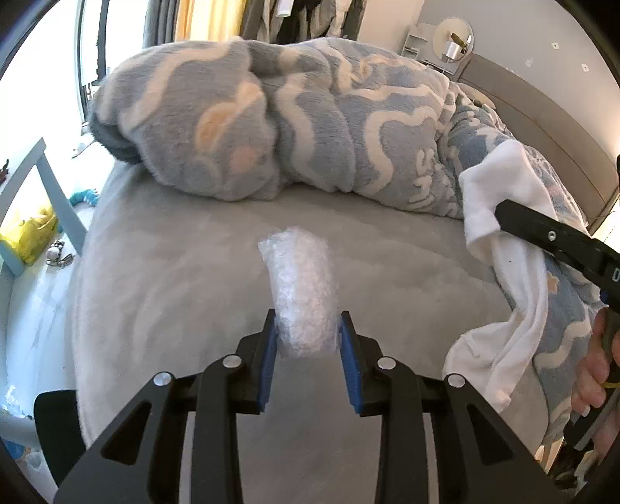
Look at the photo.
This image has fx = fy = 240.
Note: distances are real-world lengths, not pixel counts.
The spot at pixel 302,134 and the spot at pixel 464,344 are 20.2cm apart.
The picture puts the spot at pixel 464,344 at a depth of 11.2cm.
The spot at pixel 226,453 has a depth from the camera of 4.0cm.
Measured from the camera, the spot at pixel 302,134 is 18.9cm away.
